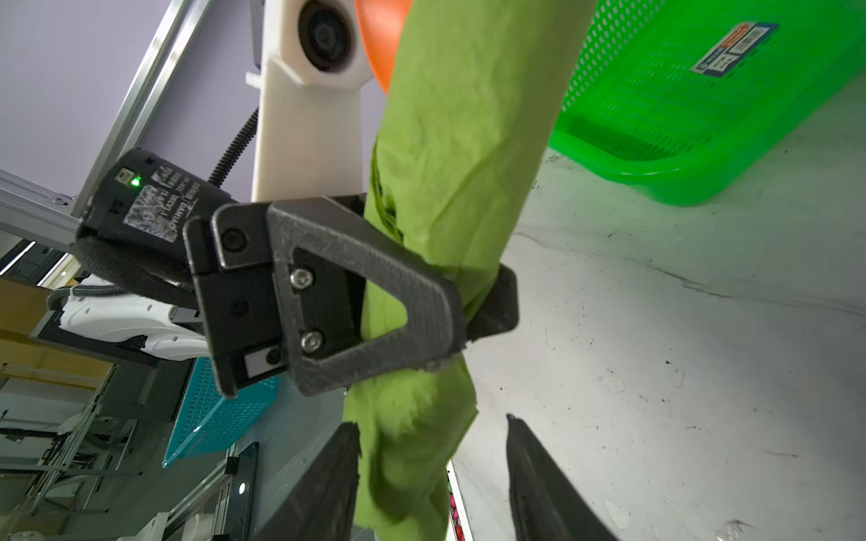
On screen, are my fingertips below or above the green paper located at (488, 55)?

Below.

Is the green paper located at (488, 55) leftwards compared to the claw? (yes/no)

No.

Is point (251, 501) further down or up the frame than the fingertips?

Down.

